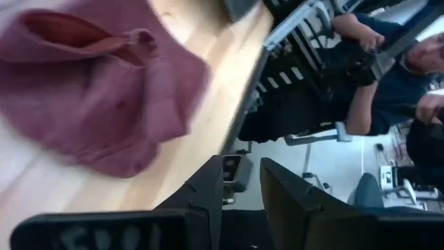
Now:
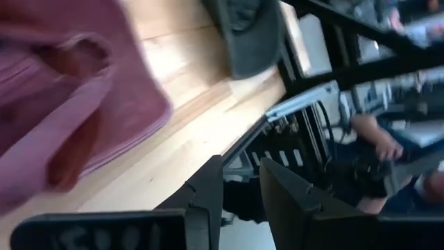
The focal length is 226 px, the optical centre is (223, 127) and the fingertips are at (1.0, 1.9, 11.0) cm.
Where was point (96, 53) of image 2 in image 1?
[141, 39]
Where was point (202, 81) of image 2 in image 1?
[211, 34]
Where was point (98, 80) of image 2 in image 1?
[161, 60]
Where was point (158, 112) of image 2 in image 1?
[200, 71]
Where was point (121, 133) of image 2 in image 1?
[187, 92]
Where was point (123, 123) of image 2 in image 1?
[183, 85]
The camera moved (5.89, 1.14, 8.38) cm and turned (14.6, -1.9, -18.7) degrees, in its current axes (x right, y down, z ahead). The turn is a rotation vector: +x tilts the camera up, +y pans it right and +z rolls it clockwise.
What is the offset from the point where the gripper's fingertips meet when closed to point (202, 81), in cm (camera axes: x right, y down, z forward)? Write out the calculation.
In image 1: (211, 34)
Lens distortion: small
Corrected for the turn = (211, 34) rotated by (-14.6, 1.9, 18.7) degrees = (238, 97)
Shift in x = 238 − 202 = 36 px
Pixels from centre = 238 − 223 = 15 px
Depth = (focal length × move right − pixels from centre × move ahead) / shift = (226 × 5.89 − 15 × 8.38) / 36 = (1331.14 − 125.7) / 36 = 1205.44 / 36 = 33.5 cm
Right of the camera = (x − centre x) × depth / focal length = (202 − 223) × 33.5 / 226 = -3.1 cm
Down from the camera = (y − centre y) × depth / focal length = (81 − 127) × 33.5 / 226 = -6.8 cm
From the fingertips = (right, down, depth) − fingertips = (-3.1, -6.8, 33.5) − (1.0, 1.9, 11.0) = (-4.1, -8.7, 22.5) cm
Between the fingers? no
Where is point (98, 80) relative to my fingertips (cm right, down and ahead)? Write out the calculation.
In image 1: (161, 60)
Lens distortion: small
Corrected for the turn = (161, 60) rotated by (-14.6, 1.9, 18.7) degrees = (186, 105)
Shift in x = 186 − 98 = 88 px
Pixels from centre = 186 − 223 = -37 px
Depth = (focal length × move right − pixels from centre × move ahead) / shift = (226 × 5.89 − (-37) × 8.38) / 88 = (1331.14 − (-310.06)) / 88 = 1641.2 / 88 = 18.7 cm
Right of the camera = (x − centre x) × depth / focal length = (98 − 223) × 18.7 / 226 = -10.3 cm
Down from the camera = (y − centre y) × depth / focal length = (80 − 127) × 18.7 / 226 = -3.9 cm
From the fingertips = (right, down, depth) − fingertips = (-10.3, -3.9, 18.7) − (1.0, 1.9, 11.0) = (-11.3, -5.8, 7.7) cm
Between the fingers? no
